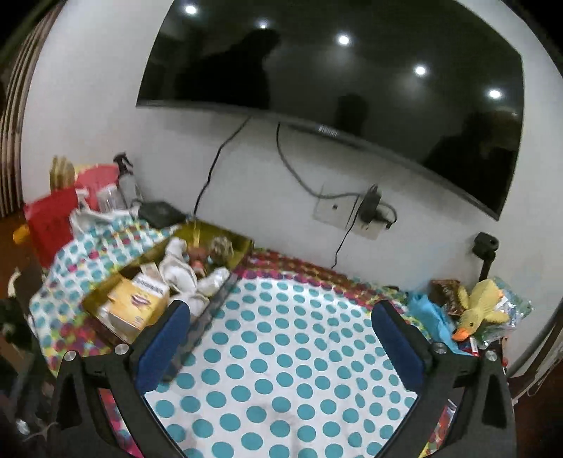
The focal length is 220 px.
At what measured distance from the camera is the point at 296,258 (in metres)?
0.56

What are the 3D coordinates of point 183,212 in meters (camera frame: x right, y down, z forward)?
(-0.282, -0.079, 0.577)

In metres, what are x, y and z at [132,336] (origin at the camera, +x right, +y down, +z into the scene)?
(-0.176, 0.115, 0.193)

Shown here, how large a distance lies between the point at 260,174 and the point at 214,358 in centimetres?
40.2

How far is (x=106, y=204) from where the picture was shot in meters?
0.43

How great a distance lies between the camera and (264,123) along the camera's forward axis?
17.62 inches

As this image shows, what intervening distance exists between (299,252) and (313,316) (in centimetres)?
20.6

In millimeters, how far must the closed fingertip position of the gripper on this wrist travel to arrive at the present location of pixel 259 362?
199

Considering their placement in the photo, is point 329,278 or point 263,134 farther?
point 329,278

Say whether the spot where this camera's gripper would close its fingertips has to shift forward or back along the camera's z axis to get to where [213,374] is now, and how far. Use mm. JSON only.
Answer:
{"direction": "forward", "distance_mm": 103}

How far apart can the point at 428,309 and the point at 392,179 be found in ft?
1.05

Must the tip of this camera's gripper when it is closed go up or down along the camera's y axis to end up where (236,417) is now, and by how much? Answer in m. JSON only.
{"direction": "down", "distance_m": 0.172}

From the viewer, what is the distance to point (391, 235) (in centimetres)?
49.3

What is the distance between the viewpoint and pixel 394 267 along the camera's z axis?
52.3 centimetres

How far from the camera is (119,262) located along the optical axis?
0.34 metres

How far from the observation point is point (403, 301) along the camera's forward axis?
1.628 feet

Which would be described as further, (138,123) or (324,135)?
(138,123)

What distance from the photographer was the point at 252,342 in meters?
0.30

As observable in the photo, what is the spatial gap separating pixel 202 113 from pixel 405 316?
714mm

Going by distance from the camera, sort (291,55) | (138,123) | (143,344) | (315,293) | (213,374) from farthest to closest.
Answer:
(138,123) → (315,293) → (291,55) → (213,374) → (143,344)

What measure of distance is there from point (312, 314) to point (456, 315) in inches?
15.58

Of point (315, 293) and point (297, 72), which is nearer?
point (297, 72)

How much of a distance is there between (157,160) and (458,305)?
92.9 cm

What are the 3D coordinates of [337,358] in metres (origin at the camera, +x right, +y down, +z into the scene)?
(0.091, 0.191, 0.303)

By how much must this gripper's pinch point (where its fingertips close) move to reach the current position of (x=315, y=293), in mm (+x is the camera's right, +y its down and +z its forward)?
(72, 78, 317)

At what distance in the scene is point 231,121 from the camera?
45.7cm

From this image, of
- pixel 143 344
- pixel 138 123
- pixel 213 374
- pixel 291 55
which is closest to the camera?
pixel 143 344
